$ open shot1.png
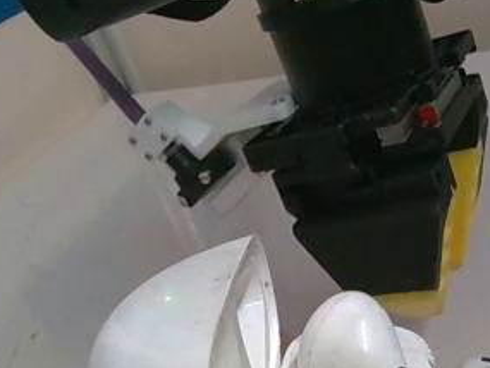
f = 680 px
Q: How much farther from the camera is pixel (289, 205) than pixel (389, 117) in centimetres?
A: approx. 4.2 cm
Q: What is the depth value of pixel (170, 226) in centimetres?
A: approx. 54.4 cm
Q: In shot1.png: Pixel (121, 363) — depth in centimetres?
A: approx. 6.5 cm
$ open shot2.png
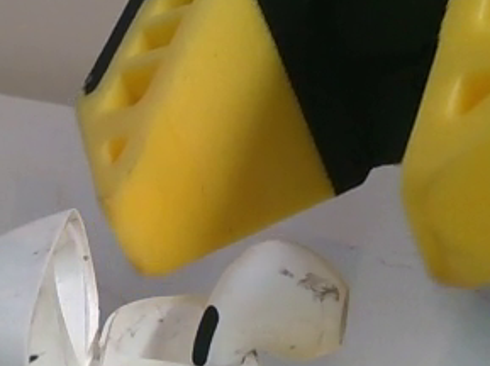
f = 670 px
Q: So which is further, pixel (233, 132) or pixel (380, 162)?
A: pixel (380, 162)
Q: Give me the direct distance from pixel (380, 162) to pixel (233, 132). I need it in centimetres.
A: approx. 5.2 cm
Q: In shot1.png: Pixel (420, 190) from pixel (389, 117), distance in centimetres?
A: approx. 3.1 cm
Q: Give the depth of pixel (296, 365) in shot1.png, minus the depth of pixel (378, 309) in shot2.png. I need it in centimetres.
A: -33.6 cm
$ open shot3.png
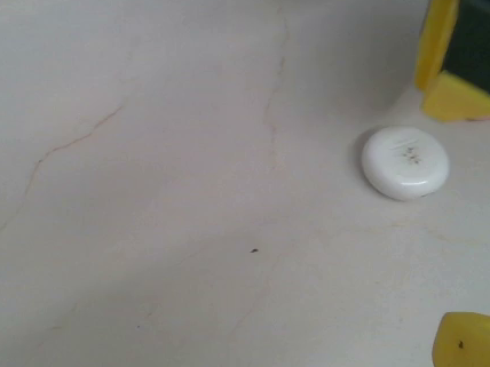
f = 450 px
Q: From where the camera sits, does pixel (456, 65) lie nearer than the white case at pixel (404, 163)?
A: yes
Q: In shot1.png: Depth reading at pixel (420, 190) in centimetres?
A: approx. 22.8 cm
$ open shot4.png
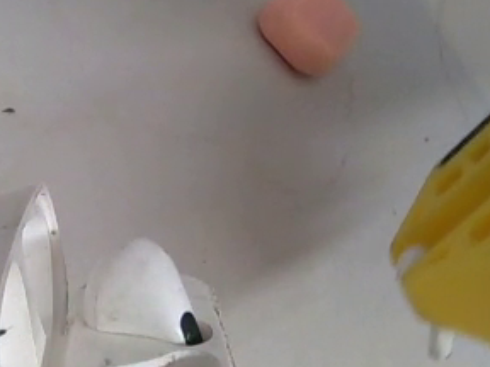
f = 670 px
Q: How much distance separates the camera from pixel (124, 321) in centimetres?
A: approx. 7.5 cm
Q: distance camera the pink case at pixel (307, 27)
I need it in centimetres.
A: approx. 32.1 cm
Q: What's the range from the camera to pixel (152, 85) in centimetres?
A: approx. 26.2 cm
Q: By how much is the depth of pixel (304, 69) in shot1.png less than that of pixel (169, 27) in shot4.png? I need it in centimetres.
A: 4.6 cm
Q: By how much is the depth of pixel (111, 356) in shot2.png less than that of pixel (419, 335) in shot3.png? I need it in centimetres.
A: 16.4 cm
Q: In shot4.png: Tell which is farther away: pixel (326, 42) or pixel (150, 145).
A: pixel (326, 42)
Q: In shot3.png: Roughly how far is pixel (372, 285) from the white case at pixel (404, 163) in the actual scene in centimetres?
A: approx. 7.6 cm
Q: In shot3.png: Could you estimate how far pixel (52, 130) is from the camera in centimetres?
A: approx. 30.1 cm
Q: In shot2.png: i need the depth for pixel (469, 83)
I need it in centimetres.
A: approx. 7.2 cm
